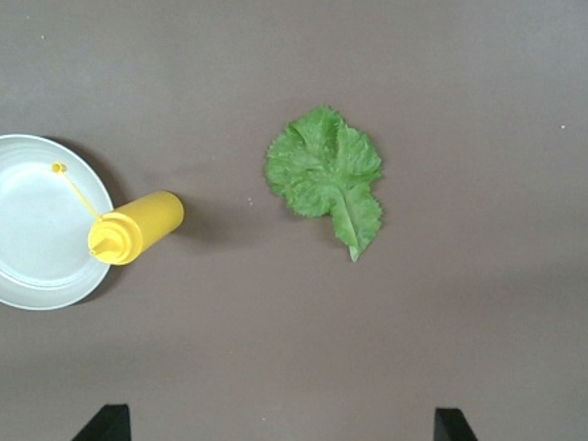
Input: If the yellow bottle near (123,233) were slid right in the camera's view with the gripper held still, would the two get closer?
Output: yes
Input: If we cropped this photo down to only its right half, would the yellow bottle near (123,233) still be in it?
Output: no
